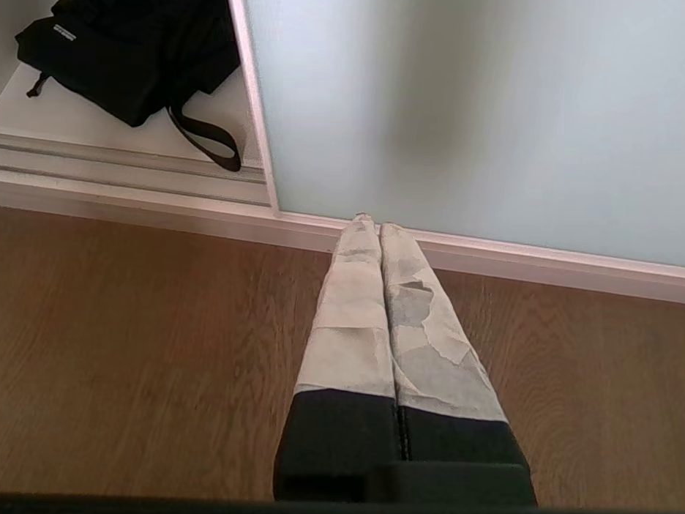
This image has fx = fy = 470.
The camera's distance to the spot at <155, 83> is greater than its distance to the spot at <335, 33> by 0.333 m.
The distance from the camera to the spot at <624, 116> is 0.461 m.
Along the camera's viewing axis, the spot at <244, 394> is 0.678 m out.
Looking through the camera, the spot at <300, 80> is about 0.476 m away.
